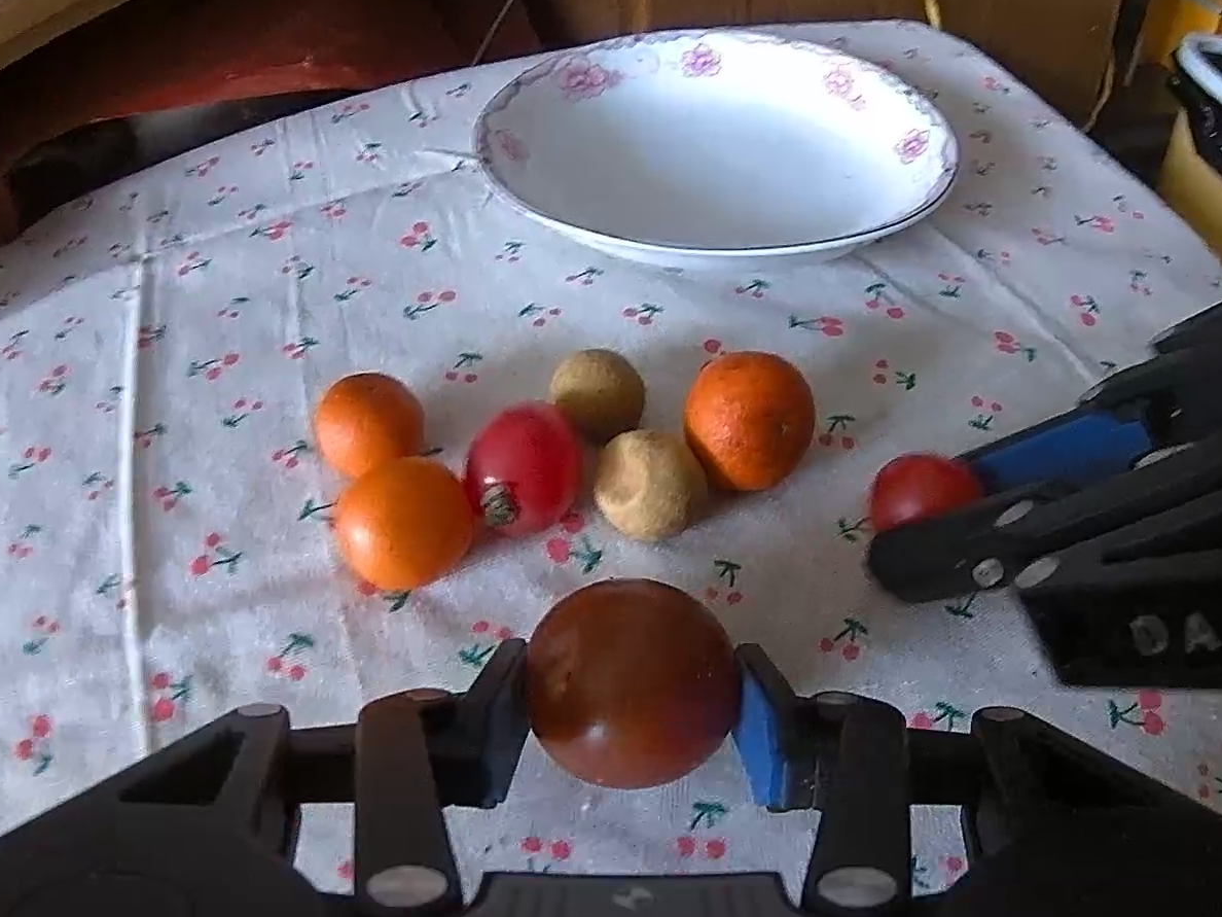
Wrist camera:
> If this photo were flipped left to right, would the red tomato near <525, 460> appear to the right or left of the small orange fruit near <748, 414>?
Right
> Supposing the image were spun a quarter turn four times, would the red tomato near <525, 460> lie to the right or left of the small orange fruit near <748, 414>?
Left
